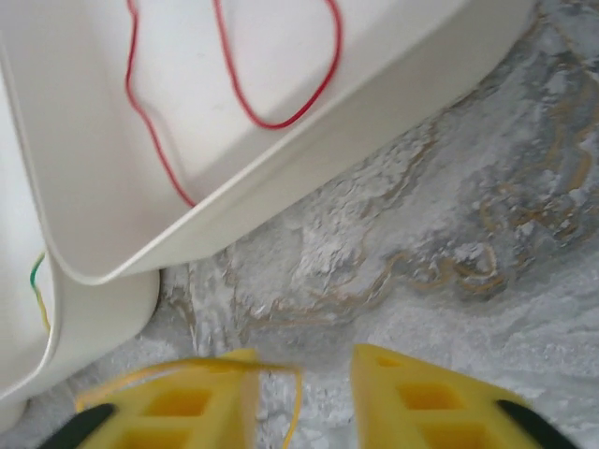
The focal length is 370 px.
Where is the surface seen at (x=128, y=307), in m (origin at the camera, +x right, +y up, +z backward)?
(-0.110, -0.053, -0.232)

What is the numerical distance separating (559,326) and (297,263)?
0.394 feet

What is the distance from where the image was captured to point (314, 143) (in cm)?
12.1

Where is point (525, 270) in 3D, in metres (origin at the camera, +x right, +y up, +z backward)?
(0.089, -0.018, -0.143)

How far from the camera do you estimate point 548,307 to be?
13.9cm

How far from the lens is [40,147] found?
21.0 centimetres

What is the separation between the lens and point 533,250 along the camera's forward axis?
0.465ft

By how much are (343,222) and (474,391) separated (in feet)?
0.408

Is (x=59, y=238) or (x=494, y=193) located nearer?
(x=494, y=193)

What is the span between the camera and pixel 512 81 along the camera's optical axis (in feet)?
0.475

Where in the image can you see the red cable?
(271,125)

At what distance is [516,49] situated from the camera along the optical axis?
0.144m

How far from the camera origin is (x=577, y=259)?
0.441 feet

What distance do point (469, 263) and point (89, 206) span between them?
207 mm

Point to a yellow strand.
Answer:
[192,363]

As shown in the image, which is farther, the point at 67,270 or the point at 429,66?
the point at 67,270

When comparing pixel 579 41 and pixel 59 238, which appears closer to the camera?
pixel 579 41

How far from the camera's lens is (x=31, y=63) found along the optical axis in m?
0.230

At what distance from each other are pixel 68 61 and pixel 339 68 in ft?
0.644
